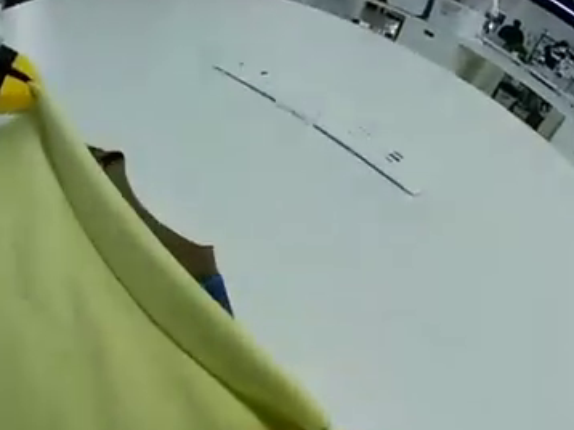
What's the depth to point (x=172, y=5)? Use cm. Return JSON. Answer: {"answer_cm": 65.4}
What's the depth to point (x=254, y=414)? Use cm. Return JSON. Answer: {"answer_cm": 11.9}
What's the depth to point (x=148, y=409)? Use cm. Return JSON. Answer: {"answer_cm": 11.5}
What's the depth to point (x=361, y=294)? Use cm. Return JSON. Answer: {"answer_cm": 19.2}
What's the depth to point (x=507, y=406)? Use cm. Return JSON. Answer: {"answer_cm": 15.0}
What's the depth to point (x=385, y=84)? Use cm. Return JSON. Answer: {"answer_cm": 46.2}
